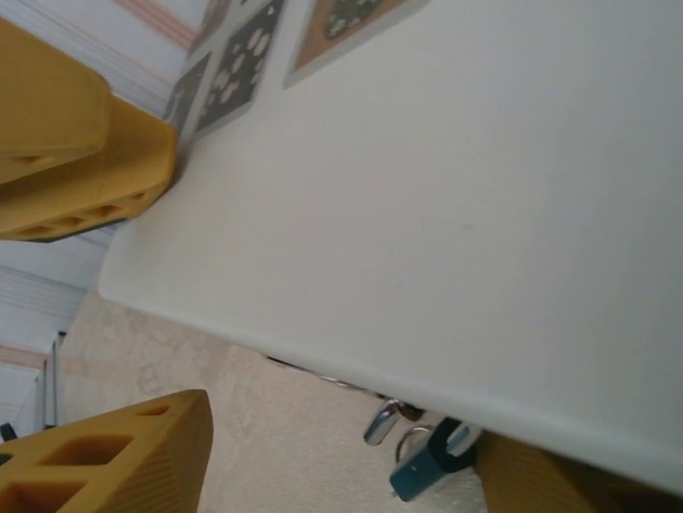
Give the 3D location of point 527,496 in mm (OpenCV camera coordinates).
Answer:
(30, 39, 70)

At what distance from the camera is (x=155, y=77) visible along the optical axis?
61.6cm

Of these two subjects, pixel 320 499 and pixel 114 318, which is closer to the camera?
pixel 320 499

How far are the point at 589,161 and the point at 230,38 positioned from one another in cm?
11.9

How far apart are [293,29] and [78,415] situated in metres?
0.441

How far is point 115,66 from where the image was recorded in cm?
58.6

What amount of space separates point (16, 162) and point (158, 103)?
0.622 m

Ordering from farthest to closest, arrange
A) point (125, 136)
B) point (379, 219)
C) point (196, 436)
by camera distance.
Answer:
1. point (125, 136)
2. point (196, 436)
3. point (379, 219)

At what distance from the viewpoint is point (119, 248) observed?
0.450 feet

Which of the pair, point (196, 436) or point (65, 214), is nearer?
point (196, 436)

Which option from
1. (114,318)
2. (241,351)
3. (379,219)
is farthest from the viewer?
(114,318)

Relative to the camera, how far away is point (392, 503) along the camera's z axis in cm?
12.7

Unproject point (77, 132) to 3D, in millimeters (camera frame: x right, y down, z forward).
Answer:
(-51, -24, 81)

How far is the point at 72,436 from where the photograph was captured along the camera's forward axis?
71 mm

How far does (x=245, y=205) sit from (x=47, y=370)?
677mm

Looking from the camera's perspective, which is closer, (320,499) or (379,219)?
(379,219)

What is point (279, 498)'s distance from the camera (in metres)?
0.163

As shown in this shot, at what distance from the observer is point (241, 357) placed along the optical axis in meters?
0.220

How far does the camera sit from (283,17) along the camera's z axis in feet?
0.313

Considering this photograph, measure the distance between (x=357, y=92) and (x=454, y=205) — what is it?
1.14 inches

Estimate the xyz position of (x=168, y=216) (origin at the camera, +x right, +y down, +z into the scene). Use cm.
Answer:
(-4.4, -1.0, 10.9)

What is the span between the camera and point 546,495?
0.063 m

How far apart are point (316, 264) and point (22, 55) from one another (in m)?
0.067
